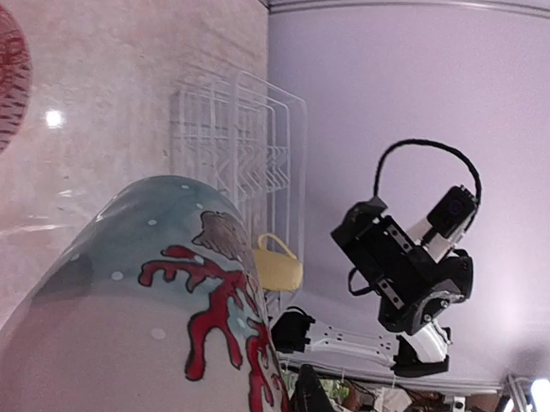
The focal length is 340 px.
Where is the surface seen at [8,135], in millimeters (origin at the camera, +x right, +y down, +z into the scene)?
(-179, -48, 171)

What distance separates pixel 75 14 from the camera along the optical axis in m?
0.266

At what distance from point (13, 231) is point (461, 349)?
97.8 centimetres

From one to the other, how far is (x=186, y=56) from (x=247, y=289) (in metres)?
0.461

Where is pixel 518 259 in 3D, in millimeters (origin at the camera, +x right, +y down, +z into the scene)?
(607, 130, 675)

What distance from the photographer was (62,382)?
4.7 centimetres

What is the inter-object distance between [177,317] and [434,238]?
321mm

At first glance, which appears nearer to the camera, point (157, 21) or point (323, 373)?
point (157, 21)

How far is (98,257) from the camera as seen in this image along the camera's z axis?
0.080 meters

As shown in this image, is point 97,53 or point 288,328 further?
point 288,328

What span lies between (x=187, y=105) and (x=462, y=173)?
0.619 metres

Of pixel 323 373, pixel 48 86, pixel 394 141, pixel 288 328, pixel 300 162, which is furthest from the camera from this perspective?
pixel 323 373

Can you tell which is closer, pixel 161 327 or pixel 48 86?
pixel 161 327

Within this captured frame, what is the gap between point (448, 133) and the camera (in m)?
0.701

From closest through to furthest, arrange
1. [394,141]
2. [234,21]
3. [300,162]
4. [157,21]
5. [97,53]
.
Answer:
1. [97,53]
2. [157,21]
3. [234,21]
4. [394,141]
5. [300,162]

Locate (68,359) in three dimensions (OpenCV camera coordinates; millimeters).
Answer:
(-40, 29, 51)

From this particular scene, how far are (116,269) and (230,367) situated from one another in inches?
1.48

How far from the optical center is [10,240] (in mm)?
233

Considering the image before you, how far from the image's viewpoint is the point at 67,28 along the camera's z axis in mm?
262

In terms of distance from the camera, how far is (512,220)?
2.201 ft

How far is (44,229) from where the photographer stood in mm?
270

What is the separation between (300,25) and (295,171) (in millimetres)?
385

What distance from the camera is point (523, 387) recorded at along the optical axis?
25.47 inches
